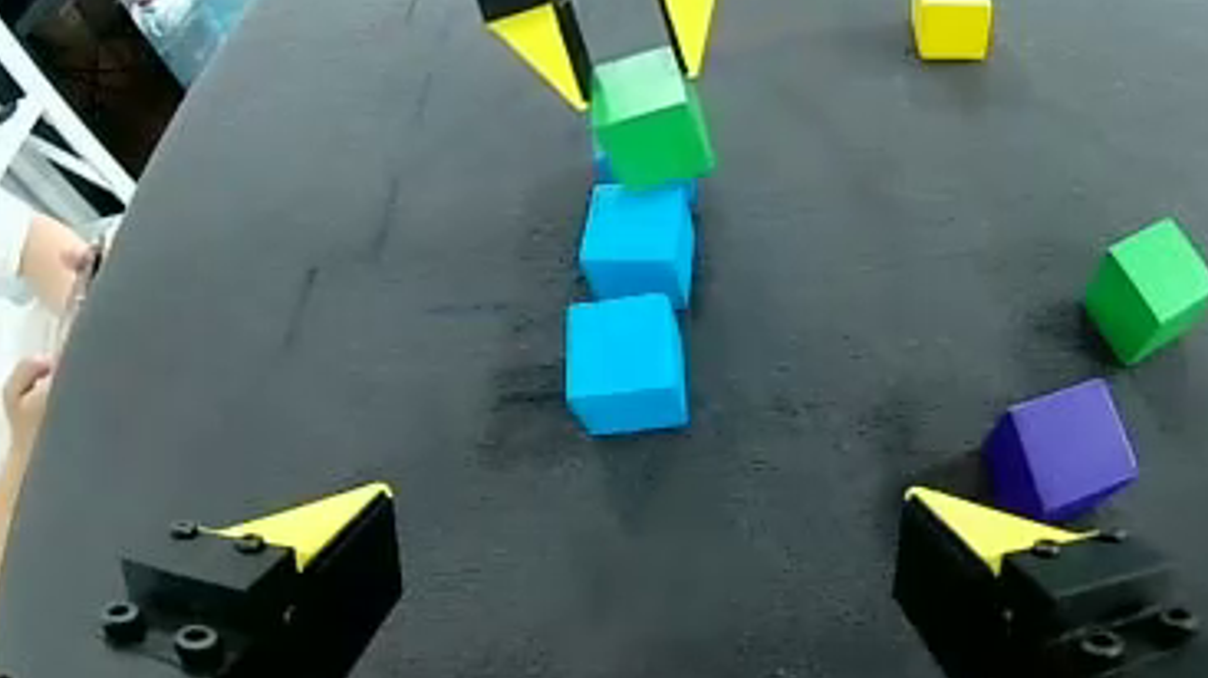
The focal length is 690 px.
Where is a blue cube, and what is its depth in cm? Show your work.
Pixel: (623, 343)
Edge pixels: (567, 371), (682, 359)
Span in pixels = √((682 - 567)² + (371 - 359)²) = 116 px
True span ≈ 3.2 cm
Depth = focal length × true span / span in pixels = 690 × 3.2 / 116 = 19.0 cm
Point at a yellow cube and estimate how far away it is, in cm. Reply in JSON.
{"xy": [952, 8], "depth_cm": 25.2}
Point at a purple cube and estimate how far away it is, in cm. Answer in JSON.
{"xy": [1054, 452], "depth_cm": 14.6}
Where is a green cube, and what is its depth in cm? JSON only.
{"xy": [1150, 287], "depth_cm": 16.3}
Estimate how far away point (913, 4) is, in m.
0.278
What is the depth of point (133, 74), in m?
1.484
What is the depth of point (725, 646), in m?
0.163
